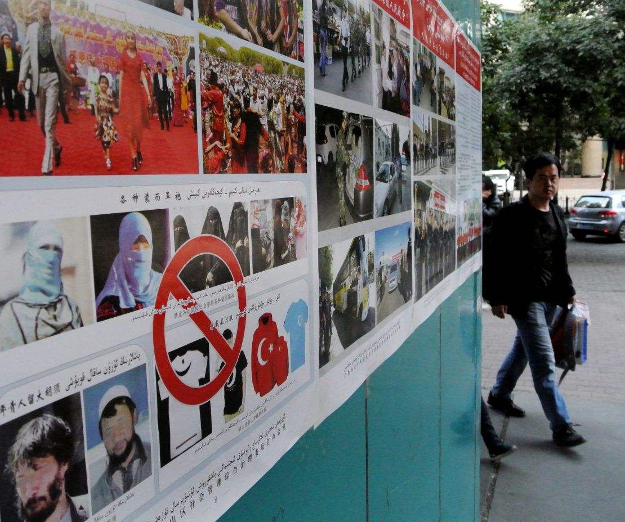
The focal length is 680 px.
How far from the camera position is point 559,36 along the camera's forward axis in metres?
14.7

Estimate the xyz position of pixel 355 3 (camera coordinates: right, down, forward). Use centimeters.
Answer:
(9, -54, 142)

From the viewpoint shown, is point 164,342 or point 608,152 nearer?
point 164,342

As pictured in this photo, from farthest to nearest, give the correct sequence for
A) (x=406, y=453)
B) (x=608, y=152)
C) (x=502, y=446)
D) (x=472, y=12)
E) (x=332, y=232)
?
(x=608, y=152)
(x=502, y=446)
(x=472, y=12)
(x=406, y=453)
(x=332, y=232)

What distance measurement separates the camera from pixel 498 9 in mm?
17609

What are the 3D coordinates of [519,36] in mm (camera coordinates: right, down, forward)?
(4833, -5239, 15766)

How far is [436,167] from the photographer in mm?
2264

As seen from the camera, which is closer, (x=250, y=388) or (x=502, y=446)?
(x=250, y=388)

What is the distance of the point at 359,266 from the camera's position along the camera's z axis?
58.3 inches

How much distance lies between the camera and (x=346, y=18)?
4.56 feet

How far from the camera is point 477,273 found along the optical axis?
3.48 meters

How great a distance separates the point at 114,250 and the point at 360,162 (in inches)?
33.3

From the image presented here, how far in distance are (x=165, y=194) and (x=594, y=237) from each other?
20786 millimetres

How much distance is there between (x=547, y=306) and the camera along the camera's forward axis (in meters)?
4.42

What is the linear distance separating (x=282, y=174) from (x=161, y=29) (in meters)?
0.37

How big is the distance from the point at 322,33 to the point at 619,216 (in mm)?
18867

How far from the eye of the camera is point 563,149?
27.6 m

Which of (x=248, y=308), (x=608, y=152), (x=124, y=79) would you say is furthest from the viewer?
(x=608, y=152)

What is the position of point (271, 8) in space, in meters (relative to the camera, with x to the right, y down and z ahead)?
(-0.07, -0.40, 1.07)

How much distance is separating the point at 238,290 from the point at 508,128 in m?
18.4

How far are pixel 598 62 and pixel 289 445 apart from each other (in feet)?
49.0

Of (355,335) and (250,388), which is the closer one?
(250,388)

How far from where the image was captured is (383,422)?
1754 mm
